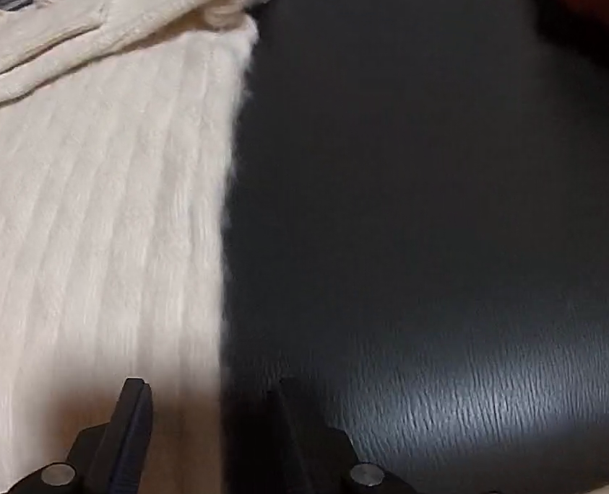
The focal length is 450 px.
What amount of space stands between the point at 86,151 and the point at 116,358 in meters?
0.116

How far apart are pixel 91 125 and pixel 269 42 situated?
118 mm

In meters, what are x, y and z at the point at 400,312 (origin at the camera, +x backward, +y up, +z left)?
(-0.147, -0.022, -0.033)

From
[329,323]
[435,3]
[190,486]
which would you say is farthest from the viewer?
[435,3]

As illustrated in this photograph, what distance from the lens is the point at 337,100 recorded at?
21.6 cm

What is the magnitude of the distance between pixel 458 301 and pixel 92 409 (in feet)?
0.422

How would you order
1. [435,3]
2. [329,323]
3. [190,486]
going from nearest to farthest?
[190,486] → [329,323] → [435,3]

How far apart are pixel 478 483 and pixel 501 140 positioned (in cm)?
14.8

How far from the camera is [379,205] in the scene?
17.4 cm

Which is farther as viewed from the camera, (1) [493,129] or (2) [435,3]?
(2) [435,3]

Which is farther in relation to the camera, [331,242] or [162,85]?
[162,85]

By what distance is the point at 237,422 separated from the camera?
12.8 cm

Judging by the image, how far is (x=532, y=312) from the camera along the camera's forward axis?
0.142 metres

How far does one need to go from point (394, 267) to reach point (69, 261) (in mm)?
126

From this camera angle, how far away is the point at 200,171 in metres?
0.183

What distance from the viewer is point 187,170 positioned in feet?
0.601

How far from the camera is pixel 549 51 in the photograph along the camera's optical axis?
0.238 m

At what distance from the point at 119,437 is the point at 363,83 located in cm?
20.3

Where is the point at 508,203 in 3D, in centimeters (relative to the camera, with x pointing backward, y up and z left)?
(-17.0, 1.8, -8.5)

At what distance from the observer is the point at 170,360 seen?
13.7 cm

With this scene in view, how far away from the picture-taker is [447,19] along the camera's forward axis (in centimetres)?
26.7

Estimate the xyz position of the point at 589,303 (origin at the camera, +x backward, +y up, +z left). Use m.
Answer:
(-0.142, -0.019, -0.109)

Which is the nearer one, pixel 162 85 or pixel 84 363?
pixel 84 363
